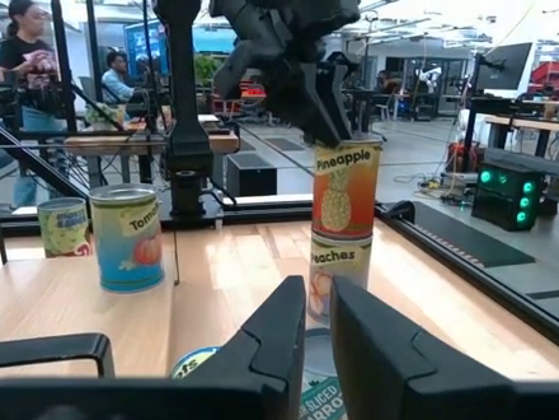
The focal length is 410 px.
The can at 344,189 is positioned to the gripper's right.
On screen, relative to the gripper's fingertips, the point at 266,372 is lower.
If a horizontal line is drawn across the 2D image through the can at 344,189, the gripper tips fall below it.
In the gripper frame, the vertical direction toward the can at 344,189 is down.
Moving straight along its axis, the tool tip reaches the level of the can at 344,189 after 259 mm.
